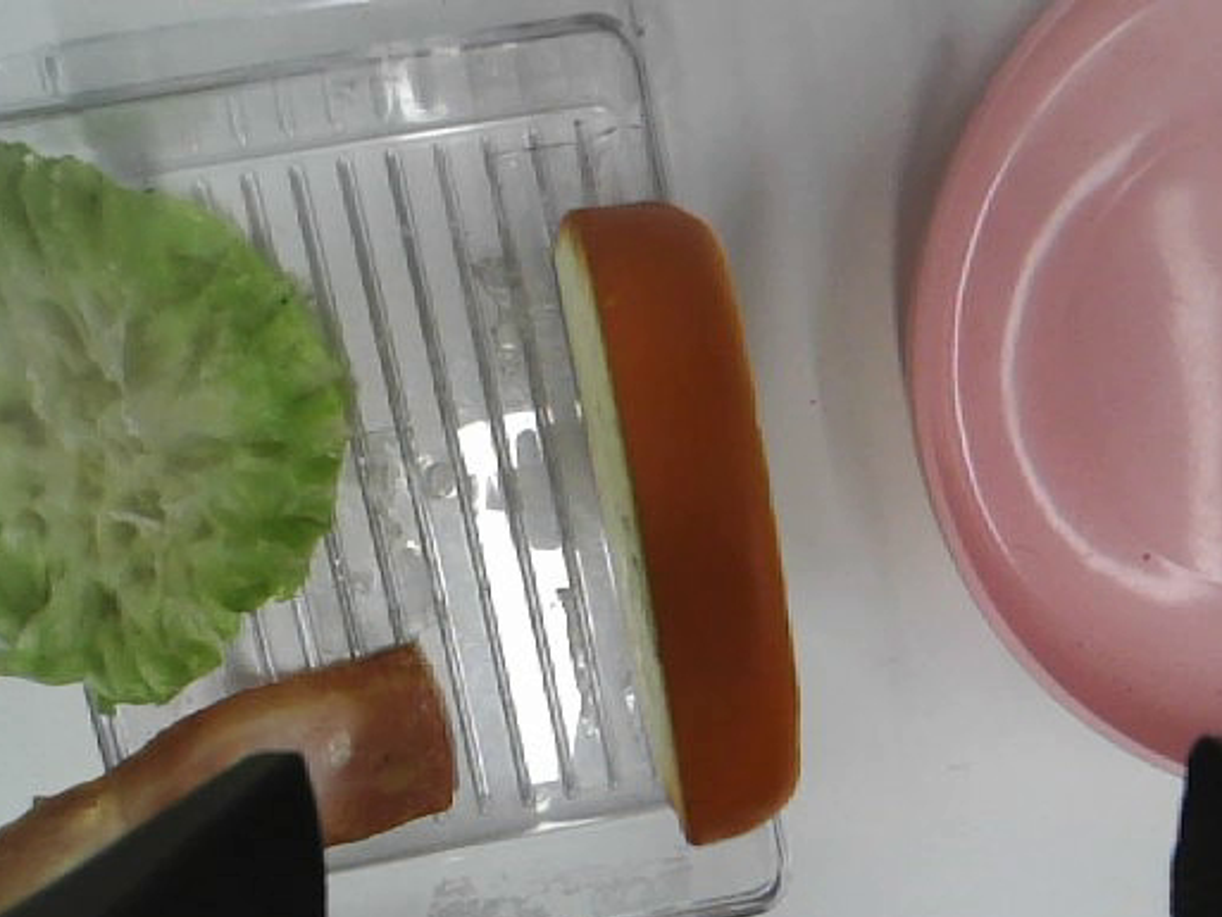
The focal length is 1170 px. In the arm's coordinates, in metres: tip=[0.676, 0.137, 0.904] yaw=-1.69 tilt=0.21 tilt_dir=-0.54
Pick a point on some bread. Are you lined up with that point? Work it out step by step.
Bread: pixel (689, 608)
Where the gripper would land: (714, 702)
Error right in the image ≈ -0.005 m
Error up in the image ≈ 0.014 m
Image right, in the arm's axes = (cos(yaw), sin(yaw)) = (cos(-1.69), sin(-1.69)) = (-0.119, -0.993)
Image up, in the arm's axes = (-sin(yaw), cos(yaw)) = (0.993, -0.119)
Move = error right × image right + error up × image up = -0.005 × (-0.119, -0.993) + 0.014 × (0.993, -0.119) = (0.014, 0.003) m
Target = tip + move = (0.676, 0.137) + (0.014, 0.003) = (0.690, 0.140) m
Length of the move = √(0.014² + 0.003²) = 0.014 m
Lined up (within 0.02 m)? 0.014 < 0.02, so yes
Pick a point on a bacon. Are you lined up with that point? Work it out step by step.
Bacon: pixel (382, 737)
Where the gripper would land: (714, 702)
Error right in the image ≈ -0.070 m
Error up in the image ≈ -0.052 m
Image right, in the arm's axes = (cos(yaw), sin(yaw)) = (cos(-1.69), sin(-1.69)) = (-0.119, -0.993)
Image up, in the arm's axes = (-sin(yaw), cos(yaw)) = (0.993, -0.119)
Move = error right × image right + error up × image up = -0.070 × (-0.119, -0.993) + (-0.052) × (0.993, -0.119) = (-0.043, 0.076) m
Target = tip + move = (0.676, 0.137) + (-0.043, 0.076) = (0.633, 0.213) m
Length of the move = √((-0.043)² + 0.076²) = 0.087 m
Lined up (within 0.02 m)? 0.087 ≥ 0.02, so no
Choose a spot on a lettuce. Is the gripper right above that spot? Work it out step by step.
Lettuce: pixel (141, 451)
Where the gripper would land: (714, 702)
Error right in the image ≈ -0.116 m
Error up in the image ≈ 0.019 m
Image right, in the arm's axes = (cos(yaw), sin(yaw)) = (cos(-1.69), sin(-1.69)) = (-0.119, -0.993)
Image up, in the arm's axes = (-sin(yaw), cos(yaw)) = (0.993, -0.119)
Move = error right × image right + error up × image up = -0.116 × (-0.119, -0.993) + 0.019 × (0.993, -0.119) = (0.033, 0.113) m
Target = tip + move = (0.676, 0.137) + (0.033, 0.113) = (0.709, 0.250) m
Length of the move = √(0.033² + 0.113²) = 0.118 m
Lined up (within 0.02 m)? 0.118 ≥ 0.02, so no
